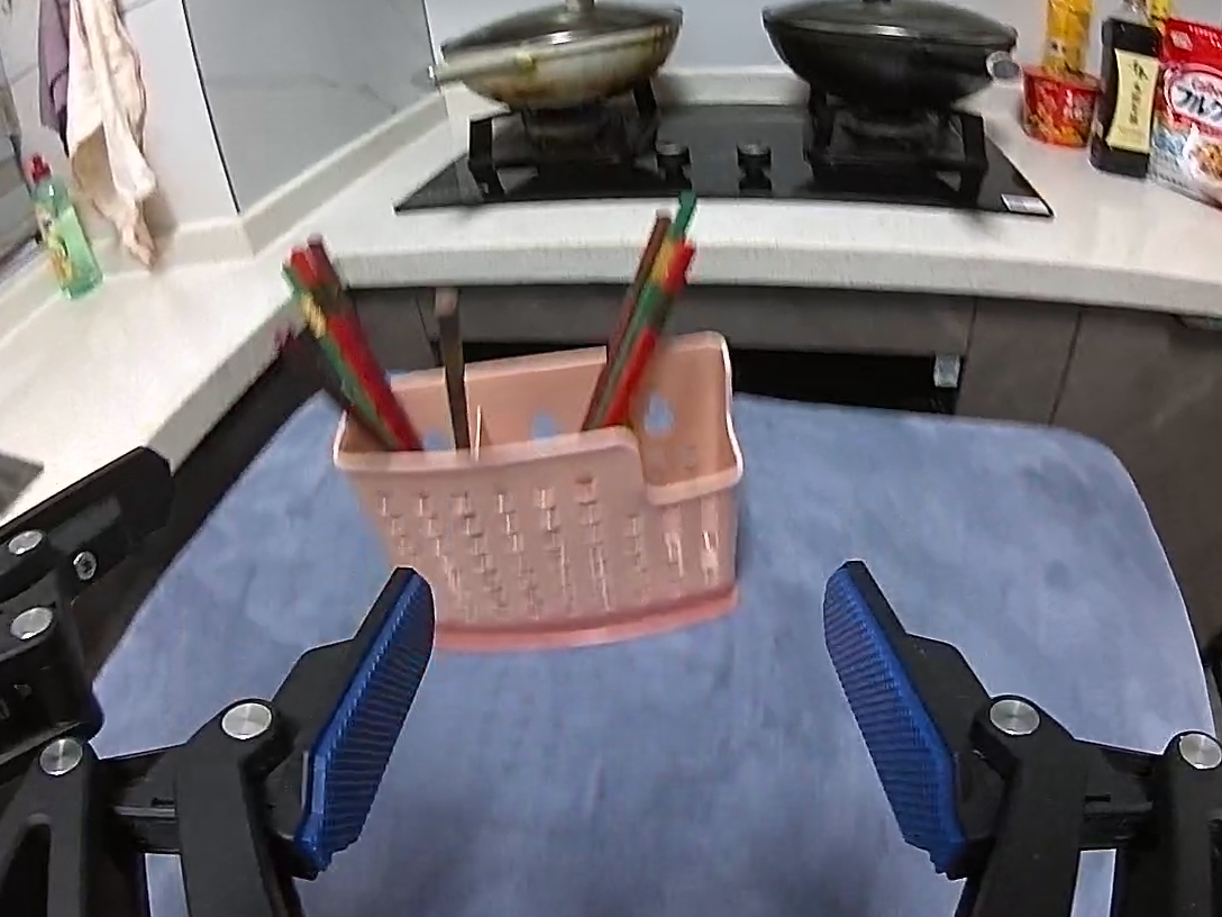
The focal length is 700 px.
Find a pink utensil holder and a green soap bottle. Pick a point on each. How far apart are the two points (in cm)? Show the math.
Pink utensil holder: pixel (546, 534), depth ≈ 32.2 cm
Green soap bottle: pixel (60, 225), depth ≈ 72.5 cm
Difference across the image ≈ 84.1 cm
Depth difference = 72.5 - 32.2 = 40.3 cm
Distance = sqrt(difference across the image^2 + depth difference^2) = sqrt(84.1^2 + 40.3^2) = 93.3 cm
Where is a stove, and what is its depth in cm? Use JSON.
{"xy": [821, 148], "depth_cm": 78.6}
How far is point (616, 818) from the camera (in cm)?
28.9
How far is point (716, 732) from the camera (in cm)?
32.4
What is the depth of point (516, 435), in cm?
36.1
